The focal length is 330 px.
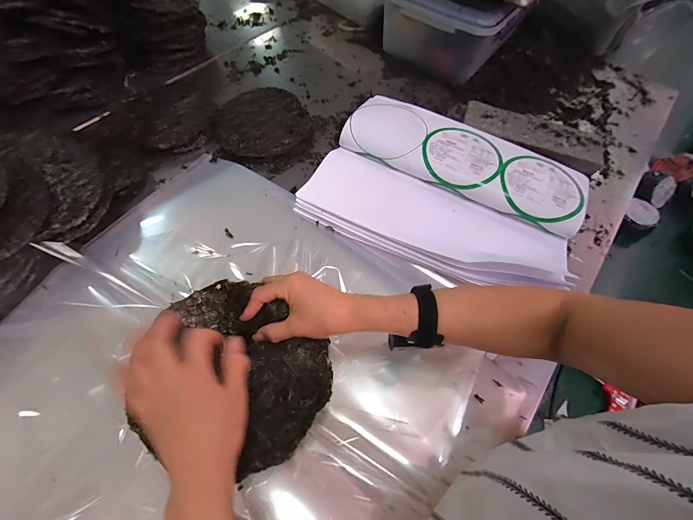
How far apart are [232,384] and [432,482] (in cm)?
30.0

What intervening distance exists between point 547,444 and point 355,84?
2.720ft

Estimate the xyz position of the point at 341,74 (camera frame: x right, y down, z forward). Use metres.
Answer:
(-0.012, -0.481, 0.861)

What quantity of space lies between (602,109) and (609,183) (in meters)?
0.284

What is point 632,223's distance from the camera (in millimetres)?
1635

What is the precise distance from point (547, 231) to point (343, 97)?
0.547 m

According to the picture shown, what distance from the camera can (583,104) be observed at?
2.860ft

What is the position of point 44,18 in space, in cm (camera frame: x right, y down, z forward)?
(-56.2, -45.0, 61.9)

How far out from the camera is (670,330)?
25.9 centimetres

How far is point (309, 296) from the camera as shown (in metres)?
0.364

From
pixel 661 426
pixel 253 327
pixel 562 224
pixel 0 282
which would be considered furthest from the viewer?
pixel 562 224

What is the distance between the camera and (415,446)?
453 millimetres

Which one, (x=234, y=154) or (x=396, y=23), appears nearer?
(x=234, y=154)

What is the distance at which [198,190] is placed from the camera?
2.062ft

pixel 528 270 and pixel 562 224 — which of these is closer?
pixel 528 270

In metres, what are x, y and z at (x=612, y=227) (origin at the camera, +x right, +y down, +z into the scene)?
(0.551, -0.068, 0.690)

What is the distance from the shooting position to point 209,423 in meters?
0.282

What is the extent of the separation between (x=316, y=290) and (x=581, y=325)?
0.266m

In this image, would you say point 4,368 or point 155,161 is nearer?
point 4,368

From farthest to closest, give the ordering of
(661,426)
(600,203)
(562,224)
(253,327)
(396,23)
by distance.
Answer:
(396,23), (600,203), (562,224), (253,327), (661,426)

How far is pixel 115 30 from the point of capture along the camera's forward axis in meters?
0.733

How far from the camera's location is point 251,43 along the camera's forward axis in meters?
0.909

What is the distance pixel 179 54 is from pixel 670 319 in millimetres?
1018
